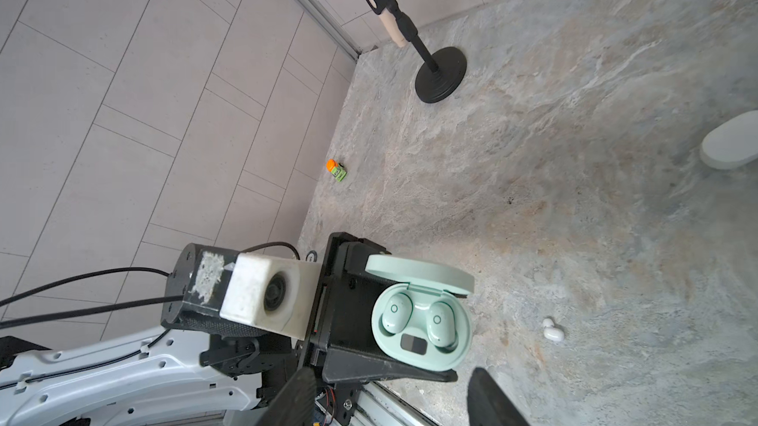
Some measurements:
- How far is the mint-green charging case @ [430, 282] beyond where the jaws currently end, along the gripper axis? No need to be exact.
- Roughly 2 inches
